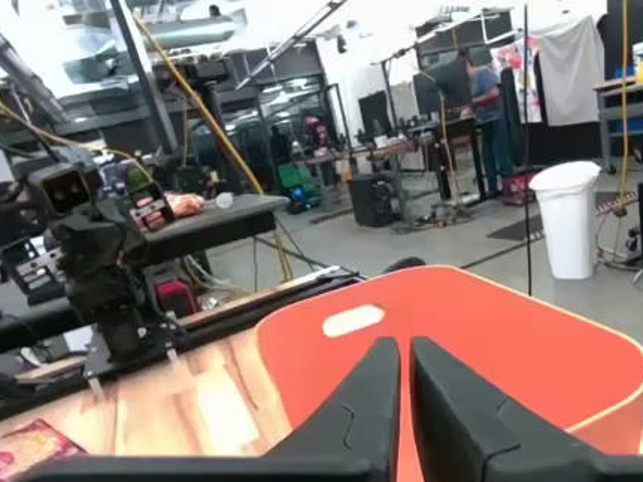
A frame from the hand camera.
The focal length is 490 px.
Q1. lateral/vertical alignment correction for the orange tub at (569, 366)
In mm, please. Answer in a sentence.
A1. The offset is 120 mm to the right and 109 mm down.

Q2. Advance the TCP 100 mm along its approach direction: would it remain short of the orange tub?
A2. Yep

